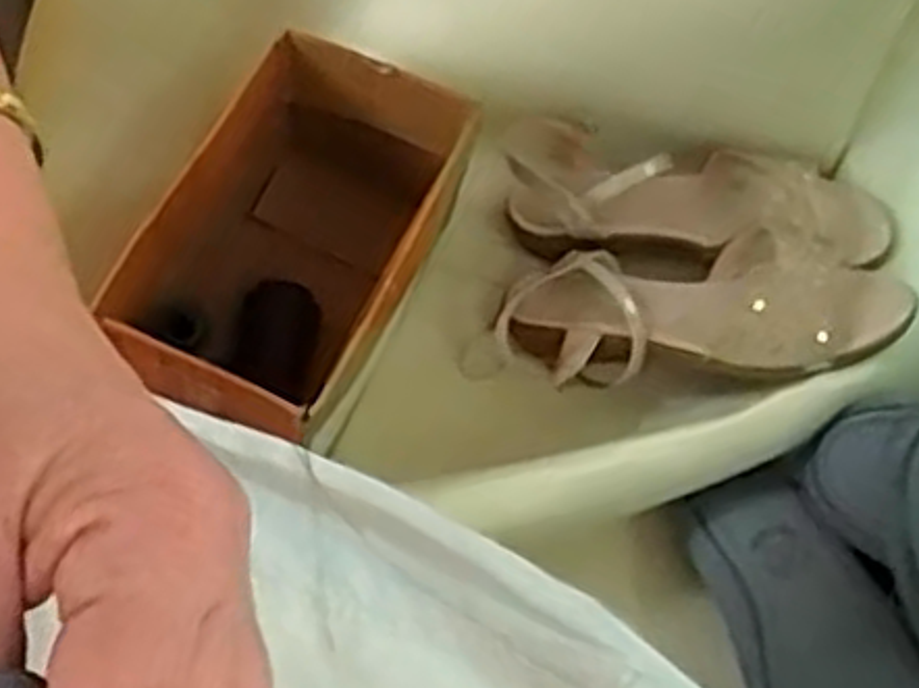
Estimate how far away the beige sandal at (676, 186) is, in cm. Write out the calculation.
Opposite edges: (510, 186), (892, 213)
True span ~ 25.9 cm
Apparent span = sqrt((892 - 510)**2 + (213 - 186)**2) = 383 px
Focal length ~ 1280 px
Distance from the camera = focal length * true span / apparent span = 1280 * 25.9 / 383 = 86.6 cm
